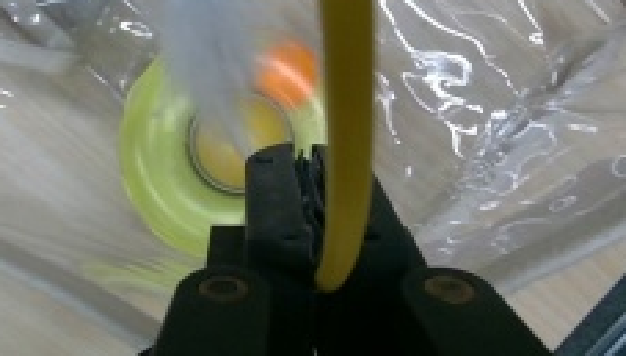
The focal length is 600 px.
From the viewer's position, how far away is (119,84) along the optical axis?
26.9 cm

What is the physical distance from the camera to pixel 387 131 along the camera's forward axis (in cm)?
30.0

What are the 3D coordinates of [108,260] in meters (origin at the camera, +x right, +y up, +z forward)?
(-0.100, -0.040, 0.285)

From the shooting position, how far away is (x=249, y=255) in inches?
3.42

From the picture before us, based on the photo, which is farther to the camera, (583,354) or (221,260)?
(583,354)

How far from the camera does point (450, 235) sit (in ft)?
1.03

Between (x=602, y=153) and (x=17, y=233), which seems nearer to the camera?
(x=17, y=233)

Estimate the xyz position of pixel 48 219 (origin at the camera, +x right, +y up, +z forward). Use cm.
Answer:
(-12.7, -2.0, 27.5)

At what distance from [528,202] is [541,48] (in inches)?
3.09

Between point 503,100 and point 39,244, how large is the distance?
0.24 m

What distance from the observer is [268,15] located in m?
0.28

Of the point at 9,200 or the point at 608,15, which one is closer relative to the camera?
the point at 9,200

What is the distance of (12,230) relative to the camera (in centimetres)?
27.3

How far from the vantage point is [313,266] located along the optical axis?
85 millimetres

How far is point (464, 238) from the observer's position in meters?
0.32

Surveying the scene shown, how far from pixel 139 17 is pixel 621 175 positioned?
0.26 m

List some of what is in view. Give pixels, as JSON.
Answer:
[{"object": "thin yellow strap", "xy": [343, 34]}]

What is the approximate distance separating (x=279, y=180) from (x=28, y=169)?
20.1 centimetres
